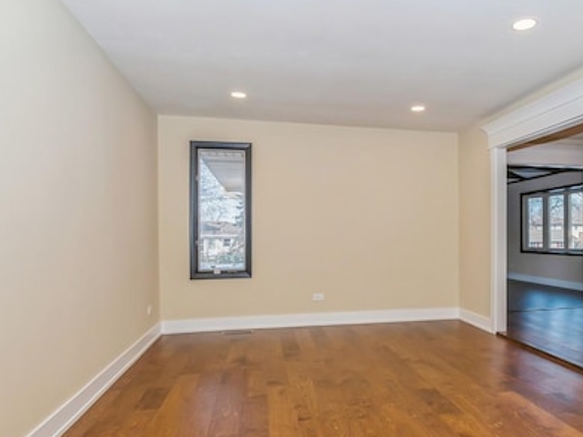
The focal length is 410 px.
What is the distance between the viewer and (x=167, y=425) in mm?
2497

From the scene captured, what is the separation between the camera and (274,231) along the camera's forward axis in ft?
16.9

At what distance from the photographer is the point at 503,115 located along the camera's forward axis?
4.27 m

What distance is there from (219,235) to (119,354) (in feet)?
6.21

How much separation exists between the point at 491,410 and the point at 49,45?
3303mm

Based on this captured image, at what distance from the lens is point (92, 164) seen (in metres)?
3.09

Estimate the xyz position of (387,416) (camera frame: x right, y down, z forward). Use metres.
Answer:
(0.59, 1.22, 2.39)

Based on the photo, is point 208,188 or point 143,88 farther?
point 208,188

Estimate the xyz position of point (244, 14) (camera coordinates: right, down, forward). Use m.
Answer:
(-0.25, -1.23, 2.69)

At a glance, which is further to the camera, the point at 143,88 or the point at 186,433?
the point at 143,88

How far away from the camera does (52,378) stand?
8.01 ft

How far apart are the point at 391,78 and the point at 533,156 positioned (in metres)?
4.02

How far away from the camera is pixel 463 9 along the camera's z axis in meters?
2.45

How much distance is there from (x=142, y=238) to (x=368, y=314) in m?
2.74

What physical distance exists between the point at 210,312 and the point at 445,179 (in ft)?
11.3

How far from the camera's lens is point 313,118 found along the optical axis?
4927 mm

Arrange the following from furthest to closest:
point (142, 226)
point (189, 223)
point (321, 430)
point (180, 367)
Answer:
point (189, 223) > point (142, 226) > point (180, 367) > point (321, 430)

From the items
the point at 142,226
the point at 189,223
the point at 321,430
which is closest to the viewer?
the point at 321,430

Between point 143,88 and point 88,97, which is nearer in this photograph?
point 88,97

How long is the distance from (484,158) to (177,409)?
4129 millimetres

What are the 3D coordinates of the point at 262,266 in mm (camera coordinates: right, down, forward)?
(-314, 601, 5115)

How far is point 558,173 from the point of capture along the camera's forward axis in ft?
27.1

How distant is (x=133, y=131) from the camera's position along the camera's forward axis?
13.5 ft
